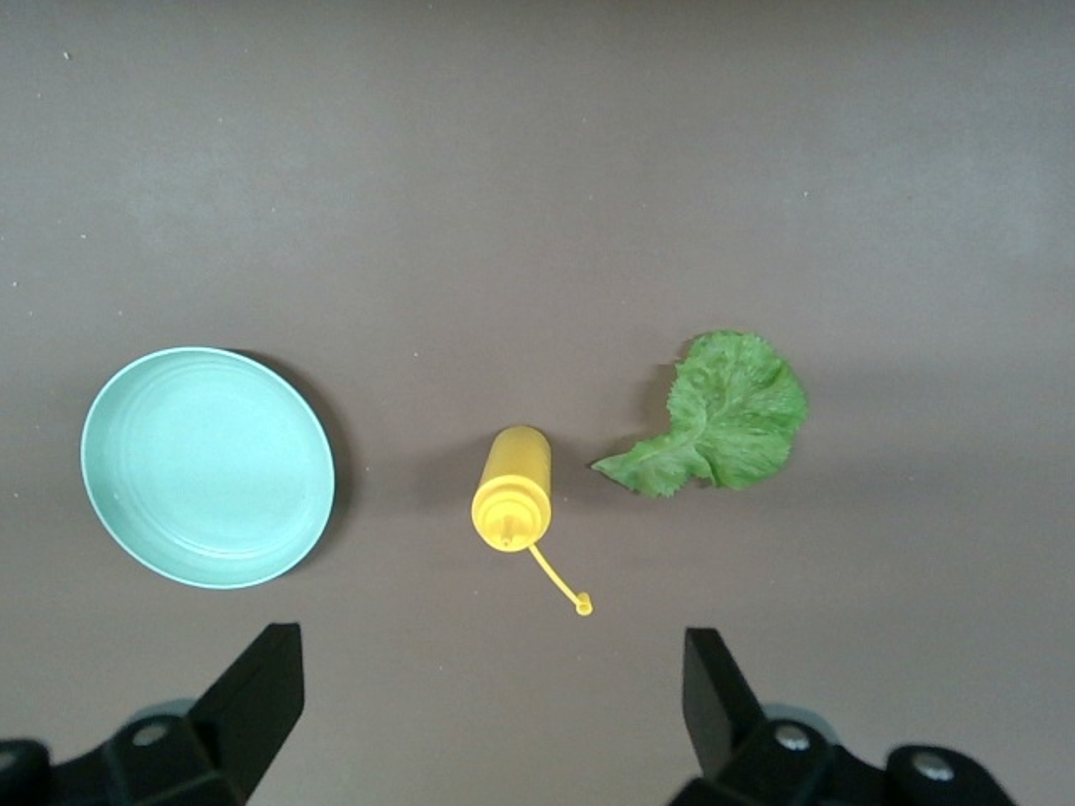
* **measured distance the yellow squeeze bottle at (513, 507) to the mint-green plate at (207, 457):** 11.6 inches
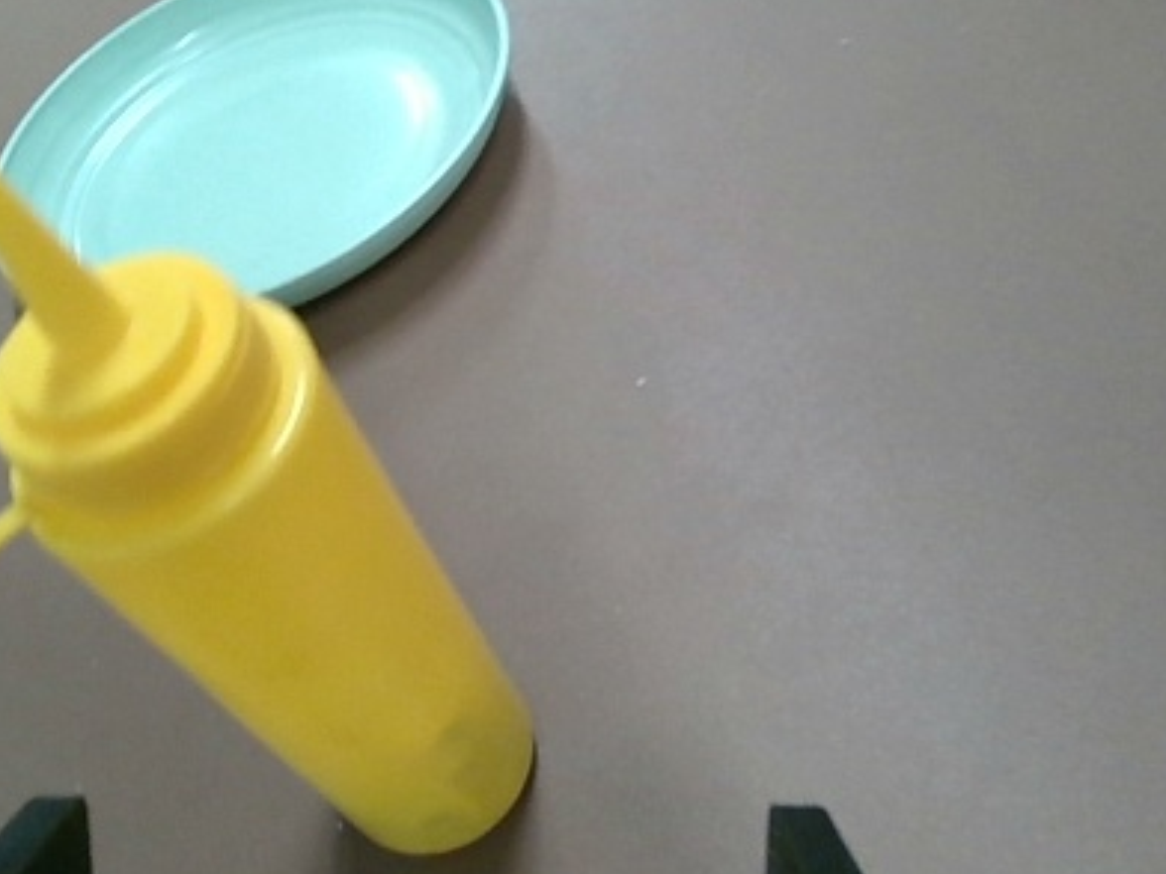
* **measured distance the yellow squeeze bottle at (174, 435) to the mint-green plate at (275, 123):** 12.2 inches
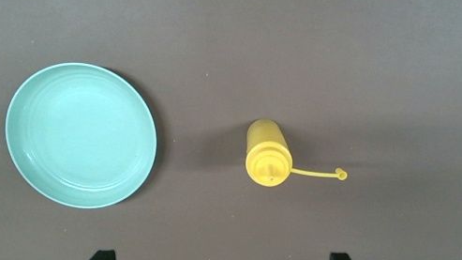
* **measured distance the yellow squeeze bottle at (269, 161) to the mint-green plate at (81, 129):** 11.3 inches
